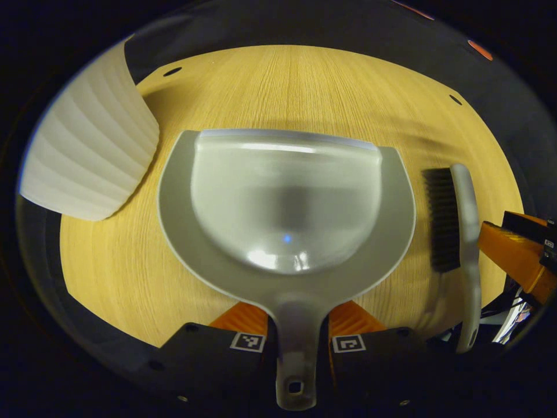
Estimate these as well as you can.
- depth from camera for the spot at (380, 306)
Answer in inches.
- Roughly 5.2 inches.
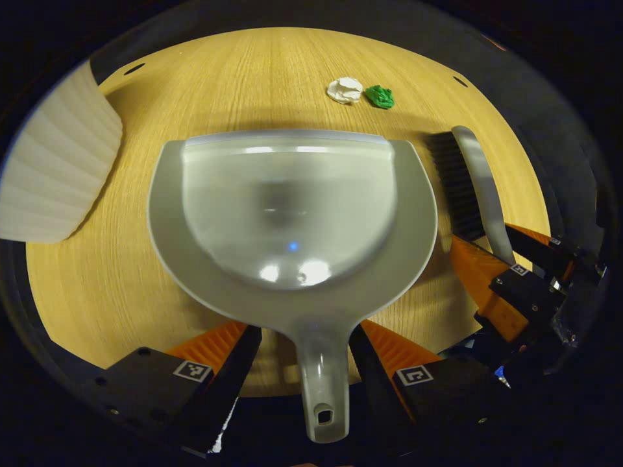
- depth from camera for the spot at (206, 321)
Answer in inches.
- Roughly 4.5 inches.
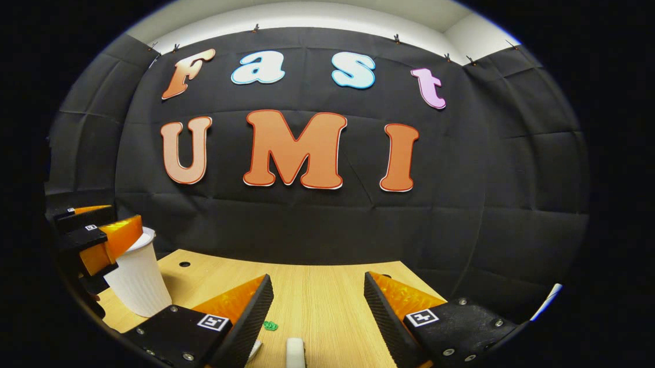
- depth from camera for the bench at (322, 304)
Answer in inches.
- Roughly 16.8 inches.
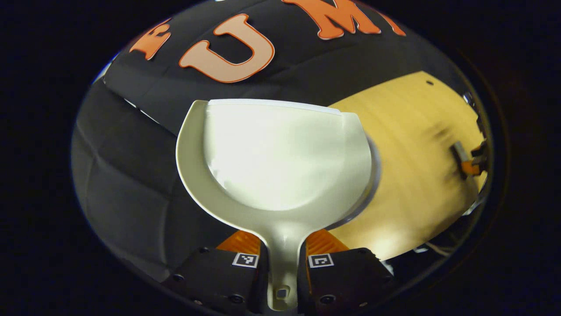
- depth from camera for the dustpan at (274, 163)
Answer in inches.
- Roughly 5.1 inches.
